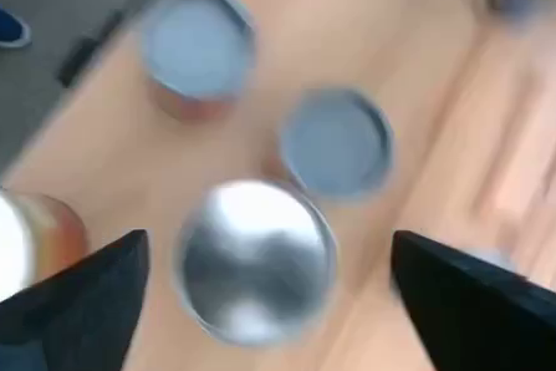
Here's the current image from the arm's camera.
is the shiny-topped can thinner than 5 cm across
[a] No
[b] Yes
a
From the camera, how far is the shiny-topped can?
[a] 16.9 cm
[b] 4.2 cm
[c] 8.4 cm
a
